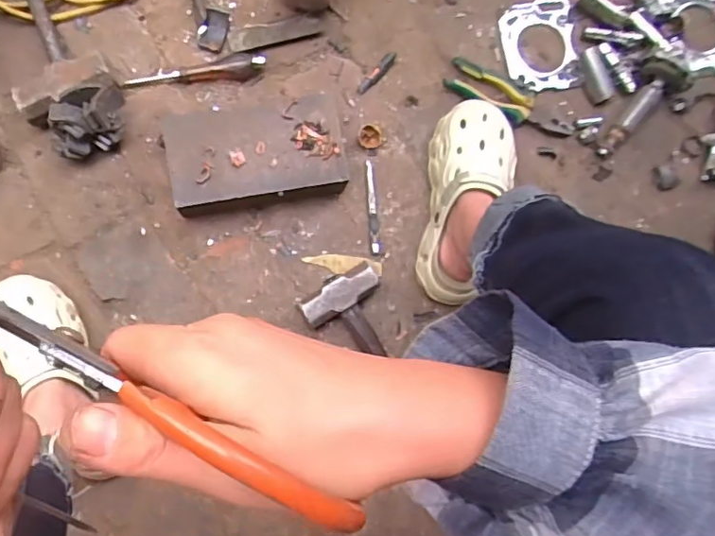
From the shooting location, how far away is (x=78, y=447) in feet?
0.50

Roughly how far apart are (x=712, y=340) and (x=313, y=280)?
50.9 cm

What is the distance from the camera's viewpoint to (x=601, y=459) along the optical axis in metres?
0.21

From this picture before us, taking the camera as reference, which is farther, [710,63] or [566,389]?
[710,63]

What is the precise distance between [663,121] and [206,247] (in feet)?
1.97

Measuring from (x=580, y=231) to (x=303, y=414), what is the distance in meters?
0.27

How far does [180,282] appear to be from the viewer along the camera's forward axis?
708 mm

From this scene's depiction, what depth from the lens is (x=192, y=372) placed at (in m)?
0.19

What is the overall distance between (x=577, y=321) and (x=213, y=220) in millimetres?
510

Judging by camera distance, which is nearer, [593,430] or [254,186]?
[593,430]

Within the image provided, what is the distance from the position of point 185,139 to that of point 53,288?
247mm

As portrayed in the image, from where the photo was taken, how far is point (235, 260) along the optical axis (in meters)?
0.70

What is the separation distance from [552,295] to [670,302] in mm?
67

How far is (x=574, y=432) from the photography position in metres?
0.20

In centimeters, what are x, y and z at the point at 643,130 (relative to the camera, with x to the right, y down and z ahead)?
(35.9, -17.4, 75.6)

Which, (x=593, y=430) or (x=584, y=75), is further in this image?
(x=584, y=75)

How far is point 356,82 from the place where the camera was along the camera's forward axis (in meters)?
0.75

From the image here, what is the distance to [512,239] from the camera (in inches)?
19.24

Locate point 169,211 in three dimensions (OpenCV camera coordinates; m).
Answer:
(-0.244, -0.074, 0.706)

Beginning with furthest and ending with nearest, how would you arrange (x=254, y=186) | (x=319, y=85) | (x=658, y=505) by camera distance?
1. (x=319, y=85)
2. (x=254, y=186)
3. (x=658, y=505)

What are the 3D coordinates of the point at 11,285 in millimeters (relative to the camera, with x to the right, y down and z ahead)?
(-409, 20, 624)

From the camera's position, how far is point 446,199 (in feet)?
2.21

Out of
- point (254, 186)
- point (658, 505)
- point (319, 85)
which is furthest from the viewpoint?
point (319, 85)
